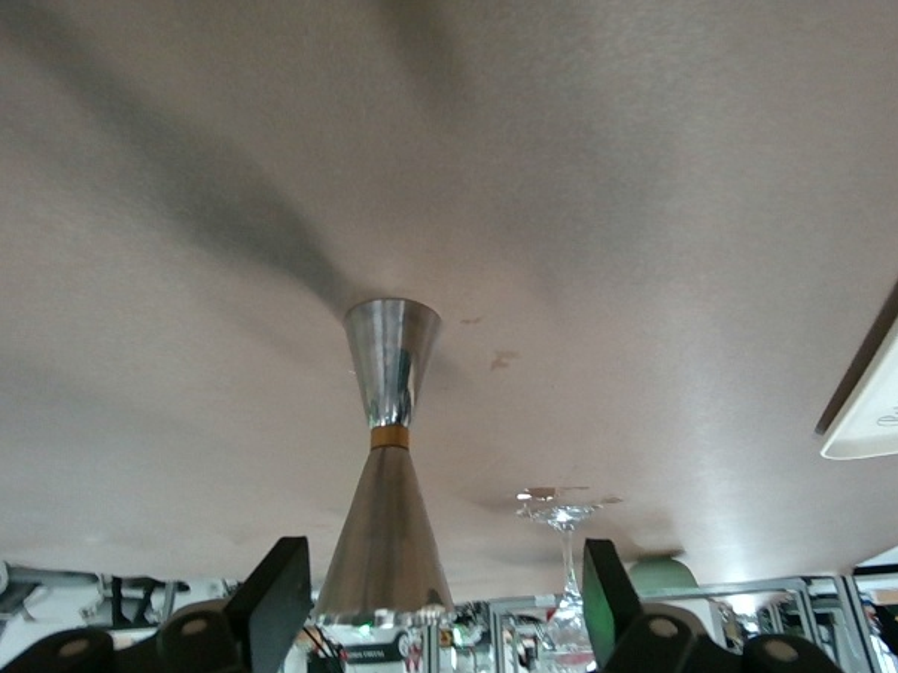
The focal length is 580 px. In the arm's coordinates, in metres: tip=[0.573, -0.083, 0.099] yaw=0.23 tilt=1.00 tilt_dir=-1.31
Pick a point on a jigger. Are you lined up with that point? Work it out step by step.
Jigger: at (383, 475)
Spot straight below the gripper: (433, 278)
Gap right in the image ≈ -0.022 m
Gap up in the image ≈ -0.022 m
Image right, in the arm's axes = (cos(yaw), sin(yaw)) = (cos(0.23), sin(0.23)) = (0.974, 0.228)
Image up, in the arm's axes = (-sin(yaw), cos(yaw)) = (-0.228, 0.974)
Move = gap right · image right + gap up · image up = -0.022 · (0.974, 0.228) + (-0.022) · (-0.228, 0.974) = (-0.016, -0.026) m
New position = tip + move = (0.573, -0.083) + (-0.016, -0.026) = (0.557, -0.109) m
Length of the move = √((-0.016)² + (-0.026)²) = 0.031 m
Lined up (within 0.02 m)? 0.031 ≥ 0.02, so no
